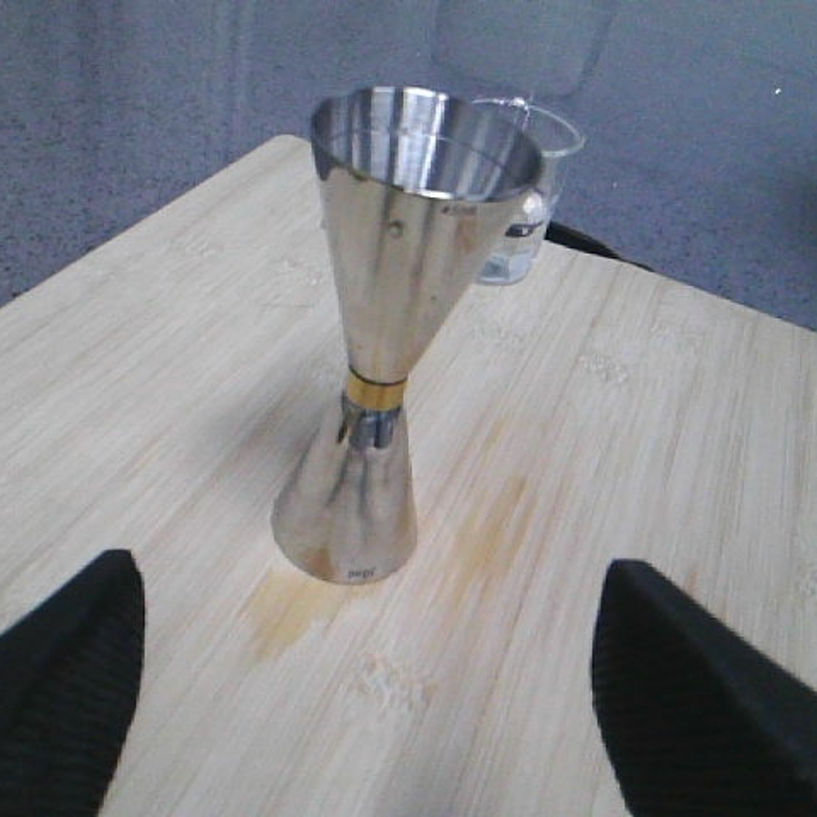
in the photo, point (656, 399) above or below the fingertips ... above
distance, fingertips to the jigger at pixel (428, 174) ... 10 centimetres
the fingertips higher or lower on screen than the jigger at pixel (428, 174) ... lower
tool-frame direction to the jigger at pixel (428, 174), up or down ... up
